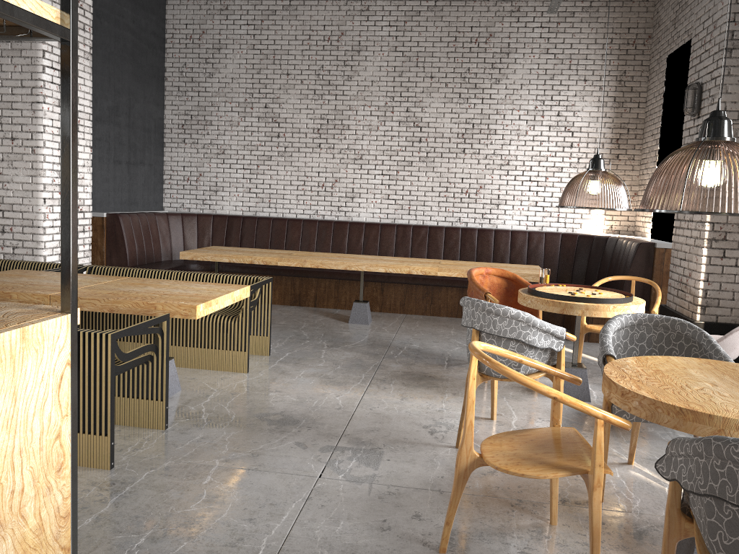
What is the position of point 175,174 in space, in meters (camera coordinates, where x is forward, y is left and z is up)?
(9.60, 2.91, 1.35)

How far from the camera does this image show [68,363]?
2167mm

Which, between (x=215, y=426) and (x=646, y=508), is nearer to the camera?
(x=646, y=508)

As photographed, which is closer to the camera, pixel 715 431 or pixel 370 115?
pixel 715 431

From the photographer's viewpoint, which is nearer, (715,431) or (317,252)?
(715,431)

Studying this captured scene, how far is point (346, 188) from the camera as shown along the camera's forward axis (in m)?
9.24

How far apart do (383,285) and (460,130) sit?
97.7 inches

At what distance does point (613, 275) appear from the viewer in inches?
296

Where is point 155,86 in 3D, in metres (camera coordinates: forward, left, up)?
(9.22, 3.08, 2.56)

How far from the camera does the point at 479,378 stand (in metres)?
3.87

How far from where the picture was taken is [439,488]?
10.8 feet

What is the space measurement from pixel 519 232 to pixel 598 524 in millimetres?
6373

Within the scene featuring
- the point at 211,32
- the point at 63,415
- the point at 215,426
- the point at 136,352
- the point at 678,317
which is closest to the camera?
the point at 63,415

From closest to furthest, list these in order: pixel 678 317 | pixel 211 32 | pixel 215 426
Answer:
pixel 215 426, pixel 678 317, pixel 211 32

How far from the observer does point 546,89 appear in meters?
8.70

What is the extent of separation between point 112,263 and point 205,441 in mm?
4703

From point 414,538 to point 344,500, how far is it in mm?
456

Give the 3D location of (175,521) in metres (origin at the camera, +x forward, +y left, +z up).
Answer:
(2.85, 0.87, -1.15)

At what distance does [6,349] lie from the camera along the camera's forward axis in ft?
6.10

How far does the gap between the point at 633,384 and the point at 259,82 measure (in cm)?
793

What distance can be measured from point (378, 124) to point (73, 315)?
7323 millimetres

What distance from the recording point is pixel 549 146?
8.77 meters

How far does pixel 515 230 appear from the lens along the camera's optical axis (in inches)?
336
